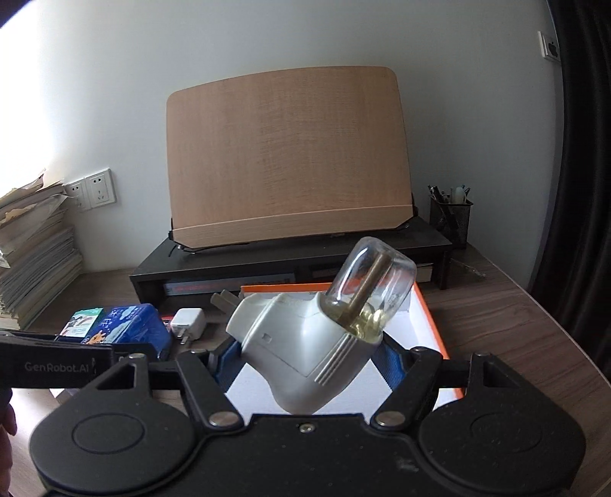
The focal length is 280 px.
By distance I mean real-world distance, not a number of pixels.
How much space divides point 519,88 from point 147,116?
867 millimetres

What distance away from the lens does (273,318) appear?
11.5 cm

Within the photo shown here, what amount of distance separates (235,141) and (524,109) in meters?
0.679

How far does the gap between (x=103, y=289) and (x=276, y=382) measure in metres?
0.606

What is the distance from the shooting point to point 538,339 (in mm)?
275

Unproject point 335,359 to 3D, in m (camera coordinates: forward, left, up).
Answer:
(0.104, -0.010, -0.035)

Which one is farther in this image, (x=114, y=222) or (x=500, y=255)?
(x=500, y=255)

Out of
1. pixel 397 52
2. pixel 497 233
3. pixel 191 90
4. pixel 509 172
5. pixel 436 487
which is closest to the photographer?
pixel 436 487

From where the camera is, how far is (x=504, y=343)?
285mm

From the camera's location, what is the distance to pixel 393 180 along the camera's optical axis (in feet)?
1.376

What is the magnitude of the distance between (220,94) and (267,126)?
0.103 metres

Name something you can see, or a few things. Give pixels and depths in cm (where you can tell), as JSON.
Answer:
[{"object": "white plug-in mosquito repeller", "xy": [305, 343], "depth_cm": 10.9}, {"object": "clear liquid bottle", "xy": [372, 283]}, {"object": "floss box", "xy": [126, 325], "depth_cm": 16.6}]

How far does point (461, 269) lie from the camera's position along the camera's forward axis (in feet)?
1.497

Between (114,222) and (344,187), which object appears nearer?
(344,187)

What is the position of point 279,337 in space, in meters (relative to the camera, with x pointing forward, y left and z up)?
(0.112, 0.011, -0.028)

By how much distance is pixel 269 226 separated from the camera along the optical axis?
16.59 inches

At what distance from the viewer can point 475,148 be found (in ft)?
1.704

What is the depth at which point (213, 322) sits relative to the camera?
0.394m
